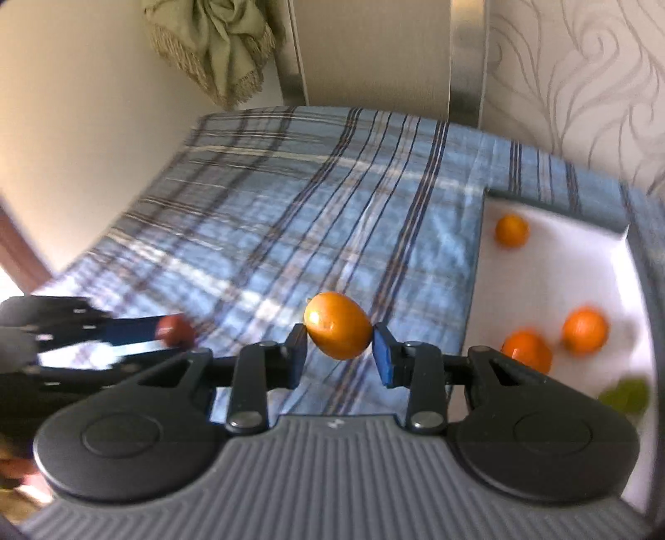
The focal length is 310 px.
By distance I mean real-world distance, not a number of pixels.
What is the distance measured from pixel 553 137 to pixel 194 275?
0.613 meters

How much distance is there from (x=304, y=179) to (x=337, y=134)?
102mm

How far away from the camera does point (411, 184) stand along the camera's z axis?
0.346m

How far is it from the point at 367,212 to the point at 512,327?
0.181 meters

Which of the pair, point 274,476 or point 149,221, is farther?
point 149,221

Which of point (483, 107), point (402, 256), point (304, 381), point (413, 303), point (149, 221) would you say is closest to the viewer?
point (304, 381)

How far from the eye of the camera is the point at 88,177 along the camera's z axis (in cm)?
40.6

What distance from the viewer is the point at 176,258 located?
0.994ft

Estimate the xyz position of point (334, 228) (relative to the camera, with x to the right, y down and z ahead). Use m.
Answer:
(-0.003, -0.027, 0.306)

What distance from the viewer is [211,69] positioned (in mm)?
459

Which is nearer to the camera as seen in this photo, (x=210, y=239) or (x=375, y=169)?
(x=210, y=239)

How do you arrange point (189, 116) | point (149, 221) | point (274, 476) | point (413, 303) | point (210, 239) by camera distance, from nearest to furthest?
point (274, 476) → point (413, 303) → point (210, 239) → point (149, 221) → point (189, 116)

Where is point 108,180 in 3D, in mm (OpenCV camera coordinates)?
(-421, -137, 441)

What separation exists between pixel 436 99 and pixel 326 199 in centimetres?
30.0

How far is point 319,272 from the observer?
0.270 metres

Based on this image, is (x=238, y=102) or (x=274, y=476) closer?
(x=274, y=476)

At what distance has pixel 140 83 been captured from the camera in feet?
1.379

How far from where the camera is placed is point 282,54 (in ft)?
1.675

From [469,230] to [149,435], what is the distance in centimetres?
29.9

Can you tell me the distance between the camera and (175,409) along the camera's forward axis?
0.176 ft

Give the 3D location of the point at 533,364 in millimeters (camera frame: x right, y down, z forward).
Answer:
(119, 66, 151)

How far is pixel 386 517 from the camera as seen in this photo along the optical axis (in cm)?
3.3

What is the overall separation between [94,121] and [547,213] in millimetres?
674
